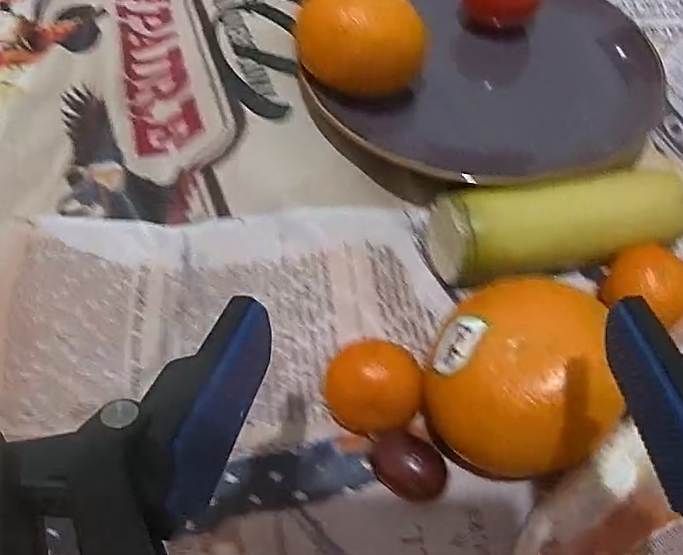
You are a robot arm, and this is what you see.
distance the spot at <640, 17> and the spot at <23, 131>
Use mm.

381 millimeters

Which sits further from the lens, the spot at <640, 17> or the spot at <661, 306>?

the spot at <640, 17>

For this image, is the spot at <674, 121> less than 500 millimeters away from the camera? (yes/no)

yes

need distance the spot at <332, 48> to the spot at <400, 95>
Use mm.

48 millimeters

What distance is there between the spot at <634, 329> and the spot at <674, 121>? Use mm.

223 millimeters

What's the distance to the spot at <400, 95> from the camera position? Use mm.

252 millimeters

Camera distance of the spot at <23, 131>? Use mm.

239 millimeters

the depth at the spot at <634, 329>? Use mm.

94 millimeters

